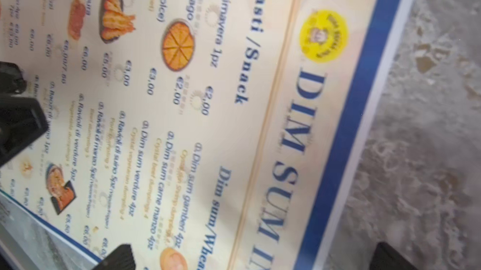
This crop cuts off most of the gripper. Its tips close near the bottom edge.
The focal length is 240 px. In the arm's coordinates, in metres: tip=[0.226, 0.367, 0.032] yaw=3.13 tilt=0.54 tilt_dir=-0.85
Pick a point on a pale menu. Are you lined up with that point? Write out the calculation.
Pale menu: pixel (199, 33)
Spot straight below the gripper: (267, 231)
Gap right in the picture ≈ -0.035 m
Gap up in the picture ≈ 0.088 m
Picture right, in the arm's axes = (cos(yaw), sin(yaw)) = (cos(3.13), sin(3.13)) = (-1.000, 0.012)
Picture up, in the arm's axes = (-sin(yaw), cos(yaw)) = (-0.012, -1.000)
Move = gap right × picture right + gap up × picture up = -0.035 × (-1.000, 0.012) + 0.088 × (-0.012, -1.000) = (0.034, -0.088) m
Target = tip + move = (0.226, 0.367) + (0.034, -0.088) = (0.260, 0.279) m
Length of the move = √(0.034² + (-0.088)²) = 0.094 m
Lined up (within 0.02 m)? 0.094 ≥ 0.02, so no
